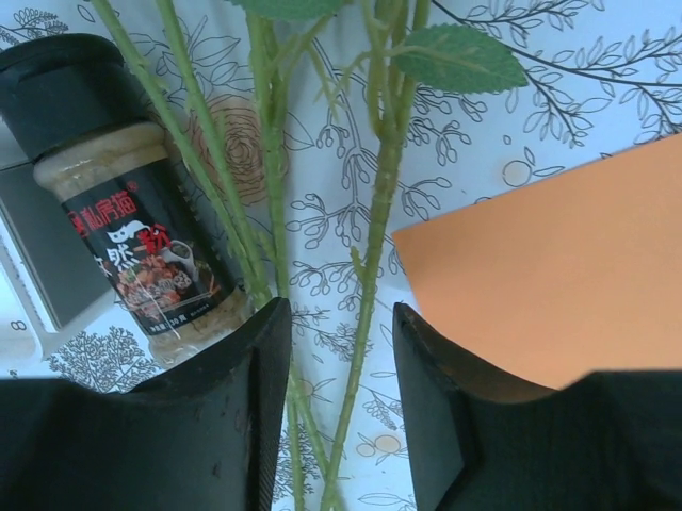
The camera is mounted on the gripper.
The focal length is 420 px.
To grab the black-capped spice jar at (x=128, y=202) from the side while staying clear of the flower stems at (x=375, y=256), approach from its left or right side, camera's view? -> Left.
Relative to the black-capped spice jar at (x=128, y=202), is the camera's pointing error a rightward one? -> Yes.
